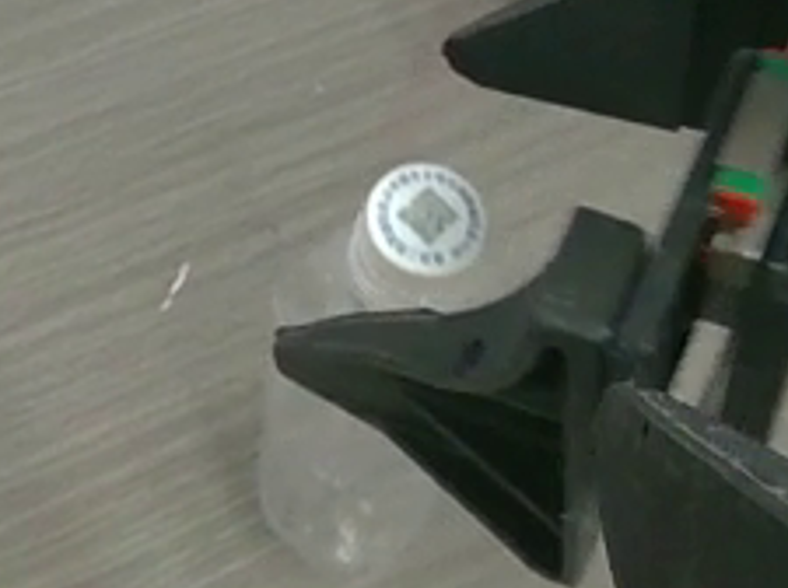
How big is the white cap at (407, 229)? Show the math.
Physical span ≈ 2.9 cm
Edge pixels: (358, 229), (485, 229)
Span in the image = 485 - 358 = 127 px
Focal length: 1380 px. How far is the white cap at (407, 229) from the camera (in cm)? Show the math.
Depth = focal length · physical span / span in the image = 1380 · 2.9 / 127 = 31.5 cm
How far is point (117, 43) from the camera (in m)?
0.599
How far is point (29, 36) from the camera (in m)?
0.601
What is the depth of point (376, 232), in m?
0.315
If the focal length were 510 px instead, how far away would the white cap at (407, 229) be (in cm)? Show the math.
Depth = focal length · physical span / span in the image = 510 · 2.9 / 127 = 11.6 cm
